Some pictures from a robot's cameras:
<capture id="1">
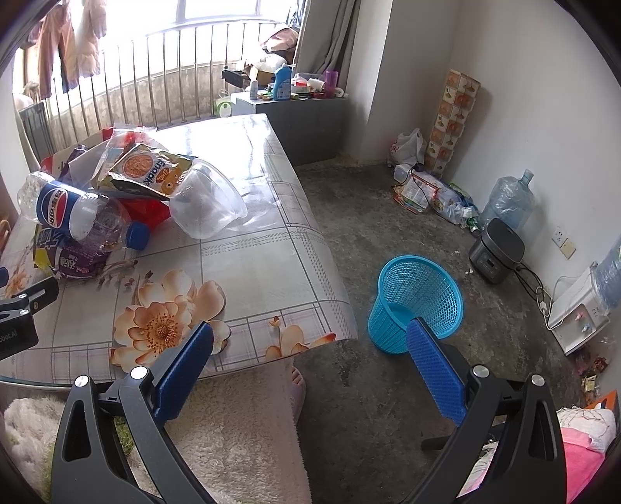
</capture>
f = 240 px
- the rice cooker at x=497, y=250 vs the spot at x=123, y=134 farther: the rice cooker at x=497, y=250
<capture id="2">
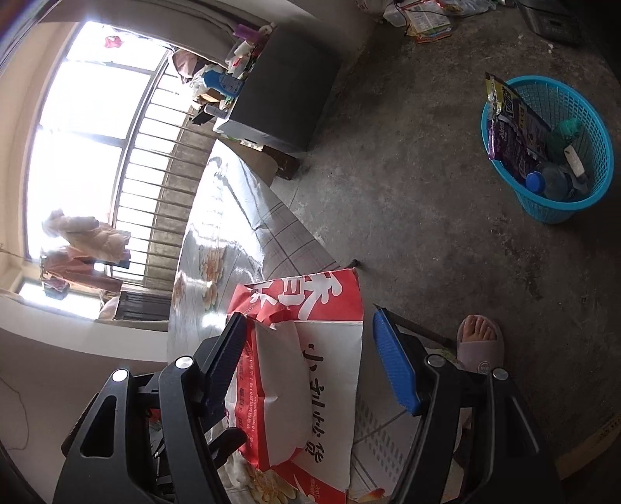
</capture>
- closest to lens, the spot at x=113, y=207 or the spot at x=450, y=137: the spot at x=450, y=137
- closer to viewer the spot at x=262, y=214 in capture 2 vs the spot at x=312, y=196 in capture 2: the spot at x=262, y=214 in capture 2
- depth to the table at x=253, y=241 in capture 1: 0.257 m
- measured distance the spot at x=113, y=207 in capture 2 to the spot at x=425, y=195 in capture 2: 2.625 m
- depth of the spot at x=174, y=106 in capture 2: 1.681 m
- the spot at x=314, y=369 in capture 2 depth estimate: 0.121 m
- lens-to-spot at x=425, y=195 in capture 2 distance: 0.587 m
